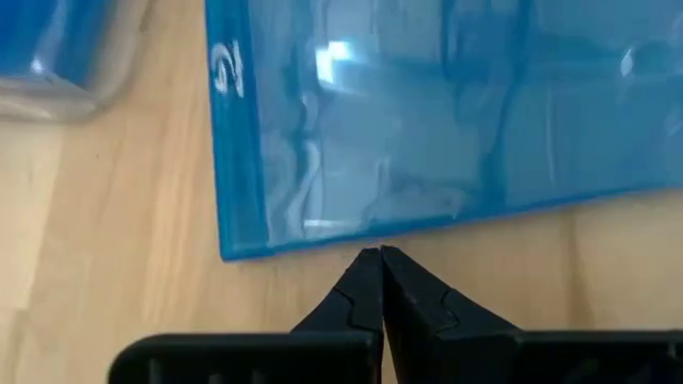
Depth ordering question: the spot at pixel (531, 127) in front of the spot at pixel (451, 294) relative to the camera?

Nope.

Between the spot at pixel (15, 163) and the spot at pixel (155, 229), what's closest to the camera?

spot at pixel (155, 229)

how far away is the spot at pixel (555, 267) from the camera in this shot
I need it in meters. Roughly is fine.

0.11

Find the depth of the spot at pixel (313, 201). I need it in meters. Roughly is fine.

0.12

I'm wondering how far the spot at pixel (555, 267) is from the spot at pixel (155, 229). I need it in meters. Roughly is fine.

0.14

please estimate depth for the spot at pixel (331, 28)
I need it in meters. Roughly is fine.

0.14

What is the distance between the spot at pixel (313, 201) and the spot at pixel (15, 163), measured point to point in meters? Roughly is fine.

0.14

